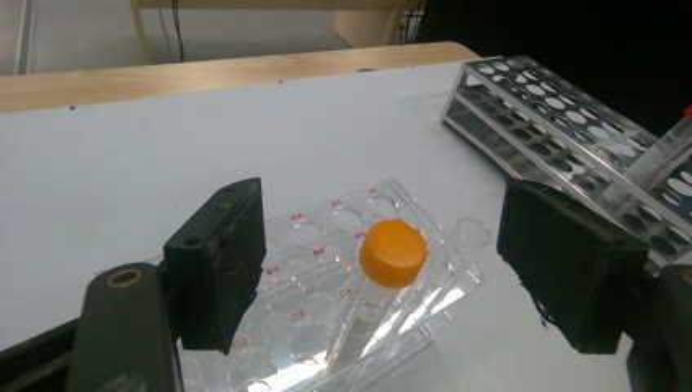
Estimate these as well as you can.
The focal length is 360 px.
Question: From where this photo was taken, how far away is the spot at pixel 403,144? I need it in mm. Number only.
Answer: 364

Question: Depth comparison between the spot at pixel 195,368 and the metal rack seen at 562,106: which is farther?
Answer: metal rack seen at 562,106

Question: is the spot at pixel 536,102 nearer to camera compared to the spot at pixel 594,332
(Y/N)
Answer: N

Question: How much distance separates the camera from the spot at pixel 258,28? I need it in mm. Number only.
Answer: 2118

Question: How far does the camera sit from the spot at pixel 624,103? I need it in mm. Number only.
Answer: 898

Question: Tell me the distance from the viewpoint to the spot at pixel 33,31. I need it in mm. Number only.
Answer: 1674

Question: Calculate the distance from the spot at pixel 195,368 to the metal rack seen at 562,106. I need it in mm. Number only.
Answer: 352

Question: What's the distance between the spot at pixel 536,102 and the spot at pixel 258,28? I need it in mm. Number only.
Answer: 2134

